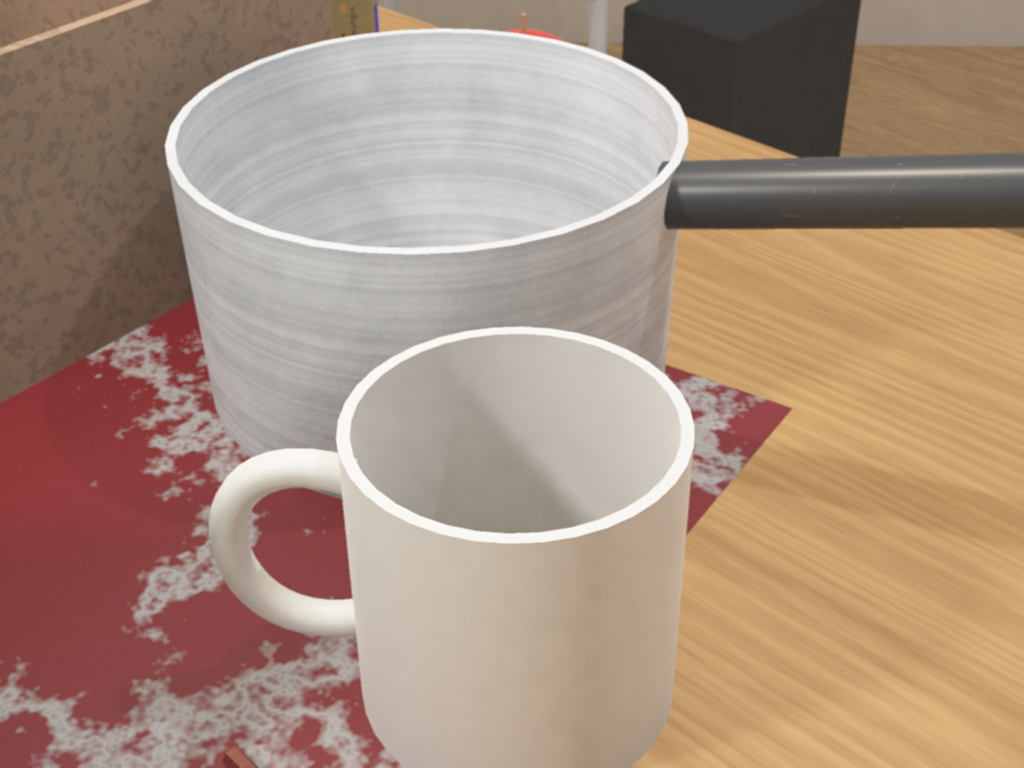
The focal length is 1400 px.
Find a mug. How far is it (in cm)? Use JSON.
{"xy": [487, 604], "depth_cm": 31.5}
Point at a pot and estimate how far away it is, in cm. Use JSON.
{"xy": [474, 178], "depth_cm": 56.0}
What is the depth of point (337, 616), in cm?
37.4
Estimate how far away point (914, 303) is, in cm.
54.7
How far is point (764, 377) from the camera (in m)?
0.506
